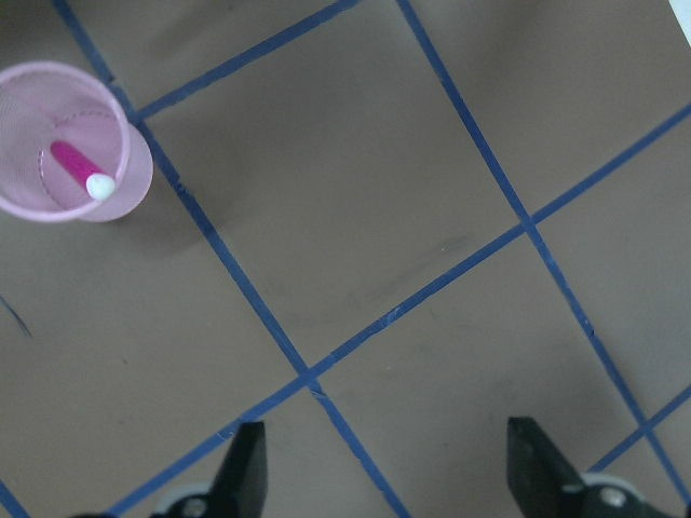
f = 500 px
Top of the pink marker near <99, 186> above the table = 11.8 cm
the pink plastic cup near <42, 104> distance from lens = 32.7 cm
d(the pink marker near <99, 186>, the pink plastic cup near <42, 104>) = 10.2 cm
